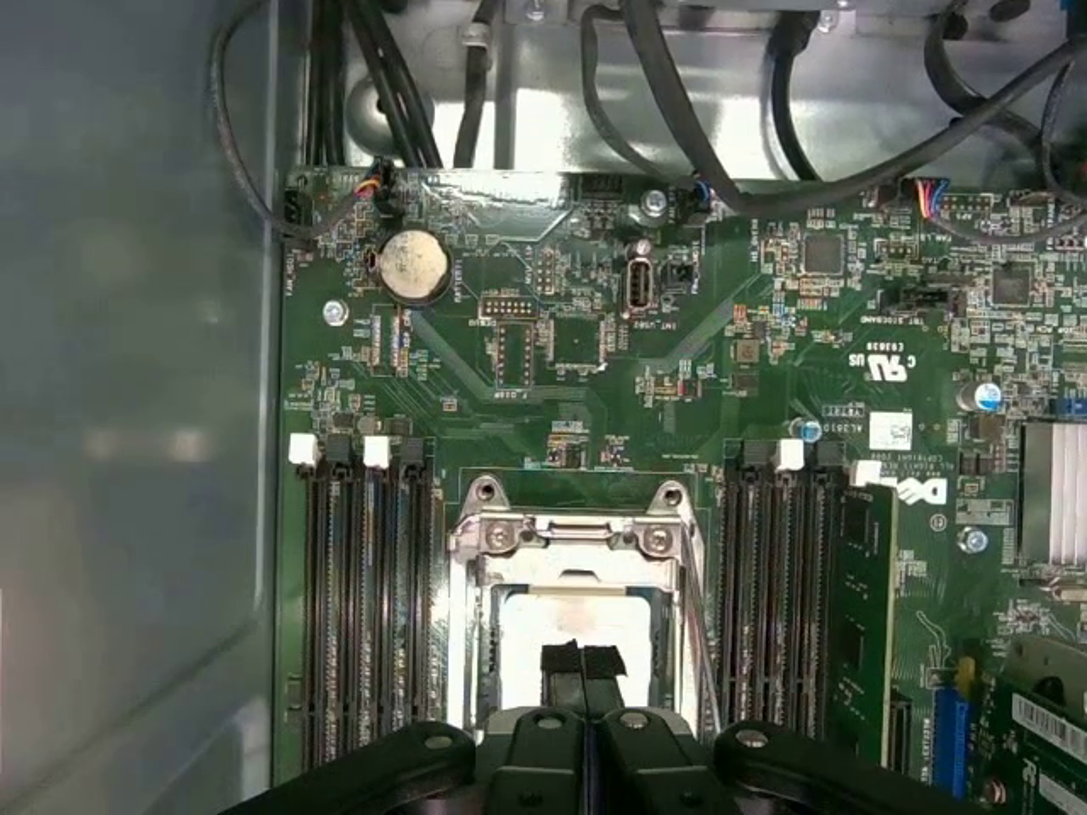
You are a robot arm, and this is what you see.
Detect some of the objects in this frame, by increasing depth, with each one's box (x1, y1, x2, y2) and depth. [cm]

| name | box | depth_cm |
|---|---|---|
| metal screw | [735, 728, 769, 749] | 10.7 |
| black cable | [623, 0, 1087, 217] | 14.9 |
| black cable | [209, 0, 357, 239] | 16.2 |
| black cable | [924, 0, 1041, 155] | 19.4 |
| metal screw | [486, 523, 513, 552] | 19.9 |
| metal screw | [644, 526, 673, 555] | 20.0 |
| metal screw | [323, 301, 348, 328] | 20.3 |
| metal screw | [640, 188, 667, 219] | 20.3 |
| metal screw | [958, 526, 988, 555] | 20.5 |
| green motherboard | [275, 171, 1087, 795] | 20.6 |
| black cable | [345, 0, 443, 168] | 21.1 |
| black cable | [343, 0, 423, 168] | 21.2 |
| black cable | [768, 12, 820, 182] | 21.2 |
| black cable | [453, 0, 501, 168] | 21.7 |
| black cable | [581, 5, 674, 183] | 21.8 |

